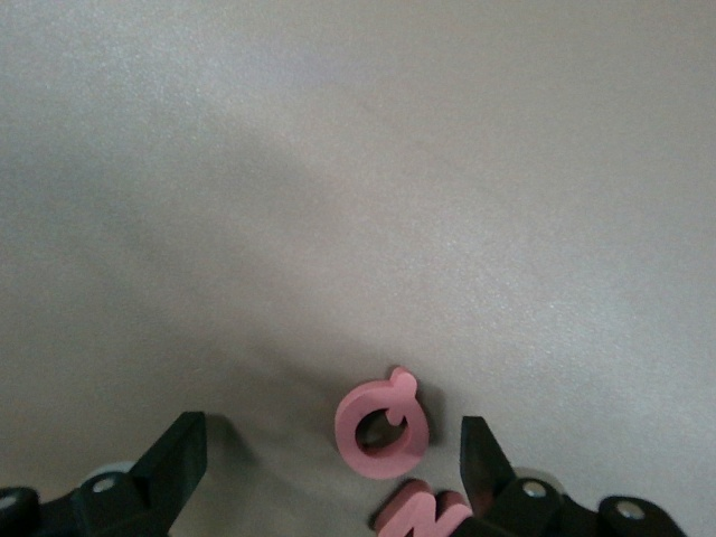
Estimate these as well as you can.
Prompt: What is the depth value of the surface at (73, 276)?
Response: 142 mm

Prompt: Is the gap between the camera and the surface at (689, 366) smaller than 300 mm?
Response: yes

Prompt: The surface at (649, 282): more than 300 mm from the lens or not?
Response: no

